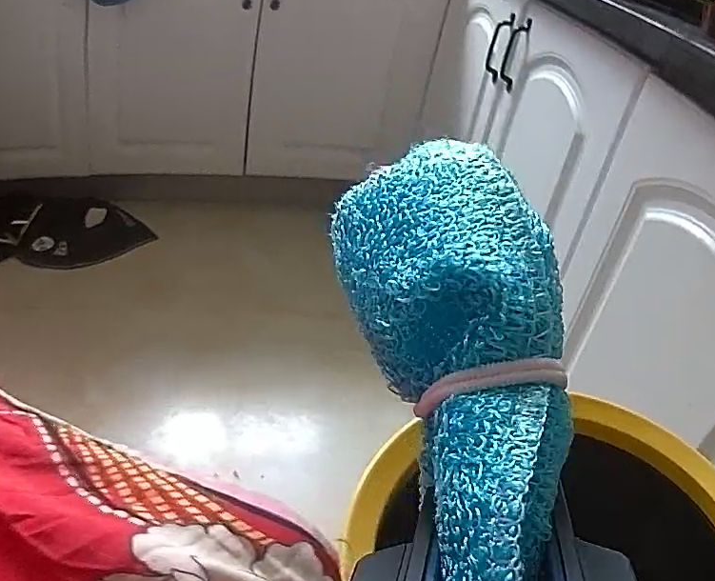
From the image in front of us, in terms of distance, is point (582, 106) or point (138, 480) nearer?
point (138, 480)

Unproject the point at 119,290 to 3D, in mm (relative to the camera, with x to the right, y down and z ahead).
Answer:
(-522, -14, 1208)

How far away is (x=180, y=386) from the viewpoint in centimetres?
102.6

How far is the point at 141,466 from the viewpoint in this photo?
23.9cm

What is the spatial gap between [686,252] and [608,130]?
0.199 meters

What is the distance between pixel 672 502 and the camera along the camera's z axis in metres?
0.340

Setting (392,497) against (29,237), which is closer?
(392,497)

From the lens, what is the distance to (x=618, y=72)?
0.563m

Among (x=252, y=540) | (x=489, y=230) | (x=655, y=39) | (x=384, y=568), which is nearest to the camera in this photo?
(x=384, y=568)

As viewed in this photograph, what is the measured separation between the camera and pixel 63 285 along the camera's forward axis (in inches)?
47.20

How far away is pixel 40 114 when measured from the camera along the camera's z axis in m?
1.265

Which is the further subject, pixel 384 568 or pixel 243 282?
pixel 243 282

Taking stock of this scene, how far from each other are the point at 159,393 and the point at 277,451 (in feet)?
0.819

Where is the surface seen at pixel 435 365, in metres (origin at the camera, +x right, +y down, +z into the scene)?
(0.014, 0.014, 0.106)

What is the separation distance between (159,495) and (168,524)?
16 millimetres

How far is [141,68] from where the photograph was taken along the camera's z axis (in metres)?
1.239

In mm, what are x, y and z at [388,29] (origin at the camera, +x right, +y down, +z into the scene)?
(46, -594, 1244)

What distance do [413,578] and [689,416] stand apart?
0.433 m

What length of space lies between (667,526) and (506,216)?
0.340m

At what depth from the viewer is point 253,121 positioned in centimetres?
136.7

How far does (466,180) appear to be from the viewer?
125 millimetres

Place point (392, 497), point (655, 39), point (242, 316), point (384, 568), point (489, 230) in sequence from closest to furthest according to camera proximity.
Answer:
point (384, 568) < point (489, 230) < point (392, 497) < point (655, 39) < point (242, 316)

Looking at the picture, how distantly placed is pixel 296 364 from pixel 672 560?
32.74 inches
